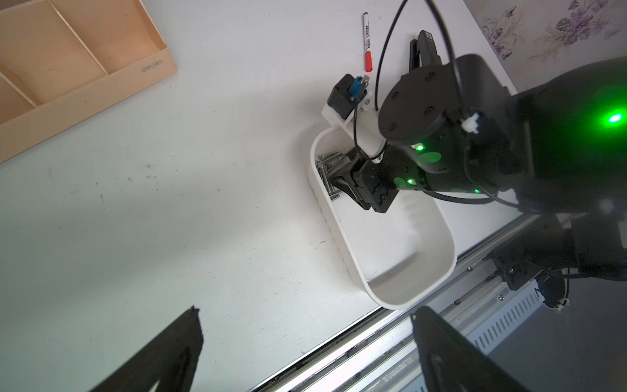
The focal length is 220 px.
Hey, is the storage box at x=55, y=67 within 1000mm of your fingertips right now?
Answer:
yes
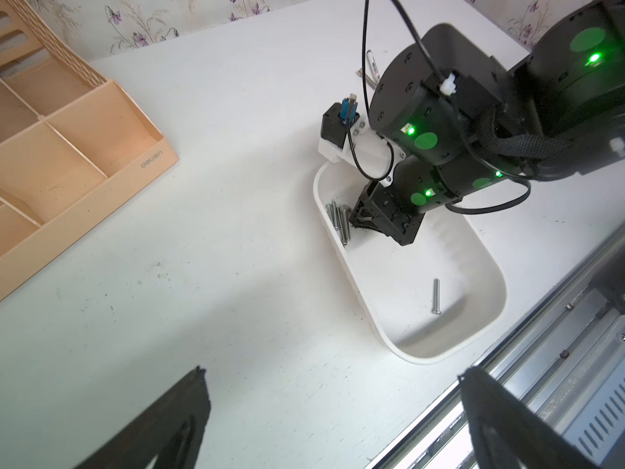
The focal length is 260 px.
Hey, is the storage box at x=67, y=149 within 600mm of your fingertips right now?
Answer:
yes
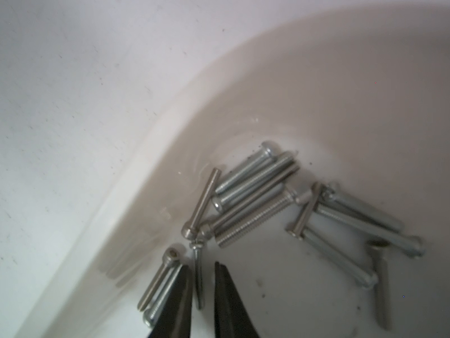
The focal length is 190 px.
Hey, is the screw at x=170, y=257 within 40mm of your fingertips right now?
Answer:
yes
